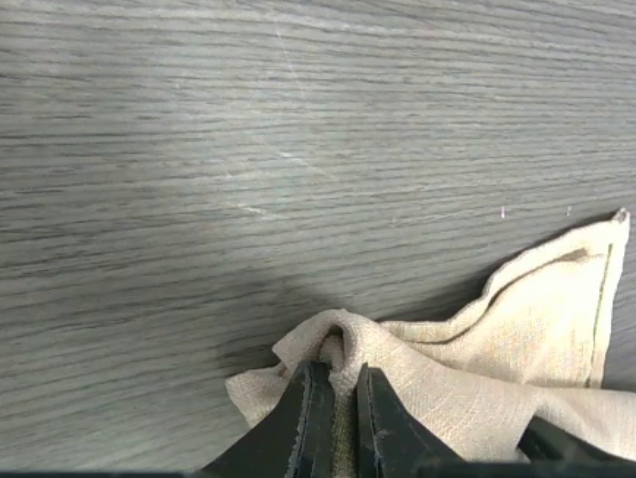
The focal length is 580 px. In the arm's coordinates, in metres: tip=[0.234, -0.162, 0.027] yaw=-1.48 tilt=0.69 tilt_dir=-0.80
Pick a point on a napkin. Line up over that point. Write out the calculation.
Napkin: at (529, 333)
Where the gripper would land: (315, 354)
Error right in the image ≈ 0.092 m
Error up in the image ≈ -0.020 m, after correcting for the viewing angle (in raw pixels, the point is above the landing spot)
Image right, in the arm's axes = (cos(yaw), sin(yaw)) = (cos(-1.48), sin(-1.48)) = (0.091, -0.996)
Image up, in the arm's axes = (-sin(yaw), cos(yaw)) = (0.996, 0.091)
Move = error right * image right + error up * image up = 0.092 * (0.091, -0.996) + (-0.020) * (0.996, 0.091) = (-0.012, -0.093) m
Goal = tip + move = (0.234, -0.162) + (-0.012, -0.093) = (0.222, -0.255) m
Length of the move = sqrt((-0.012)^2 + (-0.093)^2) = 0.094 m
Lined up to begin with (within 0.02 m)? 0.094 >= 0.02, so no
